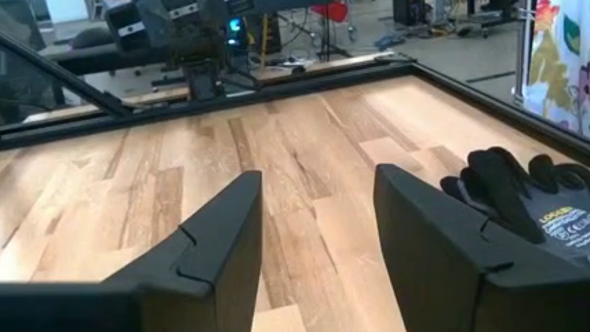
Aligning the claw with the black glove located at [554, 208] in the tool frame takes 21.6cm to the right and 14.4cm down.
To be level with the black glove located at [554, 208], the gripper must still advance 21.7cm.
